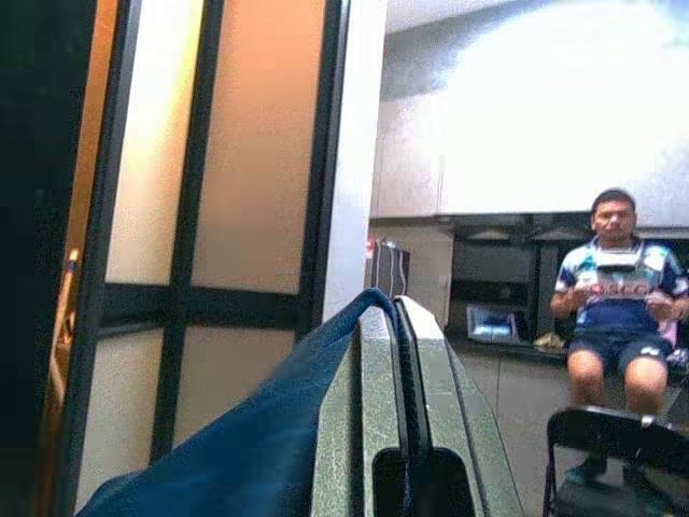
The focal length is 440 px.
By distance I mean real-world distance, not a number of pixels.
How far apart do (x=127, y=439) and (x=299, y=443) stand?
2.885 ft

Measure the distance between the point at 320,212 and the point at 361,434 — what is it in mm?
995

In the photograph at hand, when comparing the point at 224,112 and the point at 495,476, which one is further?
the point at 224,112

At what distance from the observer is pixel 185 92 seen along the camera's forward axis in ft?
2.89

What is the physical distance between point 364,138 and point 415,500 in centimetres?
128.1

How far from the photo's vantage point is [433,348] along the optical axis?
0.09 meters

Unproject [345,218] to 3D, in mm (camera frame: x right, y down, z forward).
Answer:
(-2, -93, 1203)

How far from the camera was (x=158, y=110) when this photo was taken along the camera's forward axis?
81.3 centimetres

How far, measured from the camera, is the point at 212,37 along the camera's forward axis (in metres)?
0.91

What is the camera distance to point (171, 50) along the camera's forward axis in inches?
32.63

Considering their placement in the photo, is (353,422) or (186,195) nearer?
(353,422)

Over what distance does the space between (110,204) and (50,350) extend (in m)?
0.26

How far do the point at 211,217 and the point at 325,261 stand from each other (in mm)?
300

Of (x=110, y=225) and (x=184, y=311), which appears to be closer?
(x=110, y=225)

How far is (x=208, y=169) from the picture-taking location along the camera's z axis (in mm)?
931

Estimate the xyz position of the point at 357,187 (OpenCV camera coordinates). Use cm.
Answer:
(3.5, -18.2, 125.1)

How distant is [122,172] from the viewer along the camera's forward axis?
74.3 cm

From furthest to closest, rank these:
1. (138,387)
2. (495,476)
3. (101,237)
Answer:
(138,387)
(101,237)
(495,476)

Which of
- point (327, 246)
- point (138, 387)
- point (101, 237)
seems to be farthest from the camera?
point (327, 246)

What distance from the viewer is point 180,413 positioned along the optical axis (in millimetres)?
896

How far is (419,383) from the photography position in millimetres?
78

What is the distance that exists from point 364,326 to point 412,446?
0.03 m

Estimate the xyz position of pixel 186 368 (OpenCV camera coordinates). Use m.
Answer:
(-0.332, 0.245, 0.910)
